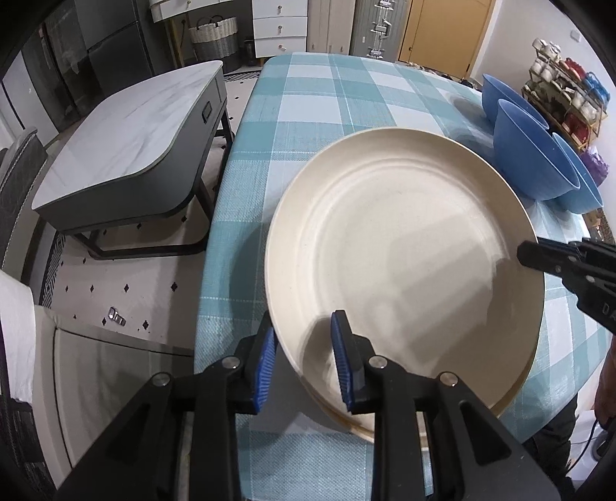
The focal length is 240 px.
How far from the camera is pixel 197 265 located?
619 millimetres

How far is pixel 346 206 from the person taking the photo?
149 millimetres

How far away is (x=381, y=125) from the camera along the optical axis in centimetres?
24.6

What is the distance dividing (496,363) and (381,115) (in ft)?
0.977

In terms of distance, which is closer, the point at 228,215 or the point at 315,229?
the point at 315,229

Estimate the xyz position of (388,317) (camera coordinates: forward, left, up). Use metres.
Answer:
(0.130, -0.048, -0.036)

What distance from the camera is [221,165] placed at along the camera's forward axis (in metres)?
0.783

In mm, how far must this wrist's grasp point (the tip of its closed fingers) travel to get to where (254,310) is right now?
39

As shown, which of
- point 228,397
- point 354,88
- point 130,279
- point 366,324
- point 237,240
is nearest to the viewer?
point 228,397

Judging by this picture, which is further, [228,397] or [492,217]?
[492,217]

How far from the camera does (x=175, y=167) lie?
0.392 metres

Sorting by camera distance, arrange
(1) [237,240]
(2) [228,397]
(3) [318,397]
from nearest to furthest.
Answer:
(2) [228,397], (3) [318,397], (1) [237,240]

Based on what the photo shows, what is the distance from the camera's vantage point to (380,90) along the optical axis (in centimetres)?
29.7

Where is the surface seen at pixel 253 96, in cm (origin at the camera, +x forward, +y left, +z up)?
(27.0, 7.4, 22.3)

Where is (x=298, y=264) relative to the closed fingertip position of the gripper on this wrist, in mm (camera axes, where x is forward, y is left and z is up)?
(0, 4, 30)

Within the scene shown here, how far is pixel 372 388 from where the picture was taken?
65 millimetres

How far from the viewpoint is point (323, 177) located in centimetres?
14.2

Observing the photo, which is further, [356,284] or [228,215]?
[228,215]

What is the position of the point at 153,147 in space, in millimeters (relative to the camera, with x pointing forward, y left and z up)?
(348, 294, 207)

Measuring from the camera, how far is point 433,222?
0.147 meters

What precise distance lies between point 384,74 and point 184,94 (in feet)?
1.577

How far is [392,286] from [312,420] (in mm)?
98

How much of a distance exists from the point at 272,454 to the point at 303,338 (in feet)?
0.286

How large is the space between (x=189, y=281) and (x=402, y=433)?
0.656 m

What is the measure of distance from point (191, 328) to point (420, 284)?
577 mm

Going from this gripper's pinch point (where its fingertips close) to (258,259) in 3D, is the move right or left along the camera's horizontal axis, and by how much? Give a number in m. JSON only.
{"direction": "left", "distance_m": 0.034}

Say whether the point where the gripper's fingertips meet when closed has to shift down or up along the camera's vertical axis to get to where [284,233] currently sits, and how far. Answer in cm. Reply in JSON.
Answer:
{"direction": "up", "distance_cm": 4.7}
